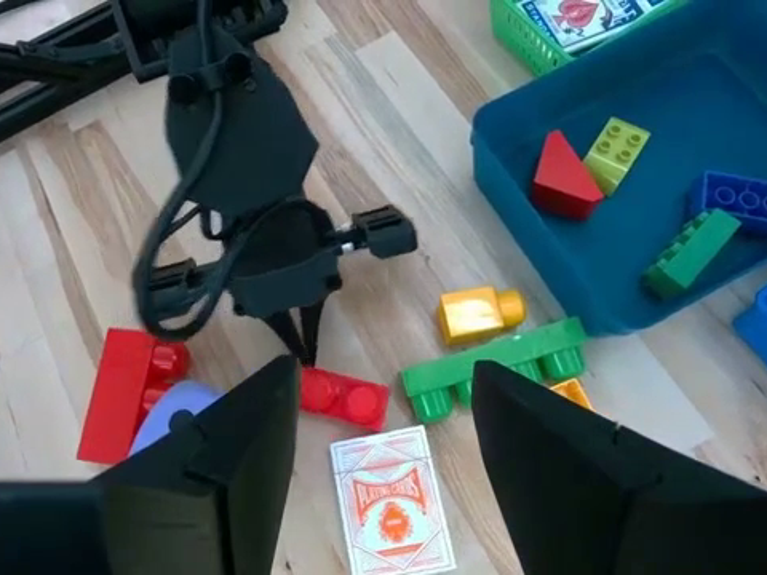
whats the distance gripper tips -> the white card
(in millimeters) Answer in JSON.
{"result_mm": 262}
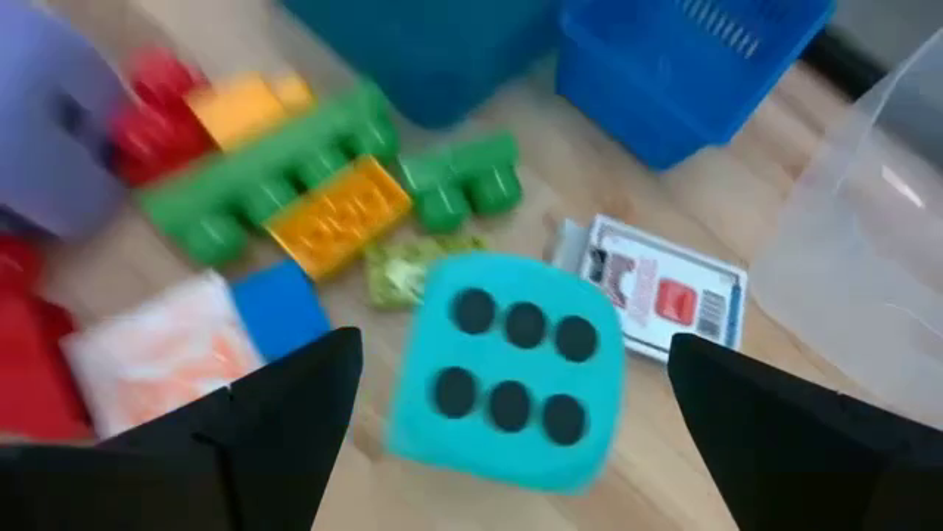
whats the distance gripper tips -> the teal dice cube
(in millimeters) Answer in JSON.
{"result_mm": 58}
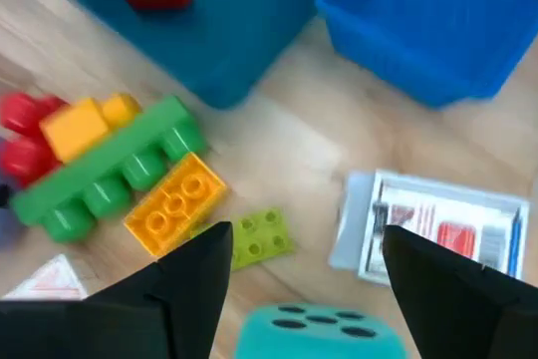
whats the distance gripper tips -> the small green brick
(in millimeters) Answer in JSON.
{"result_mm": 106}
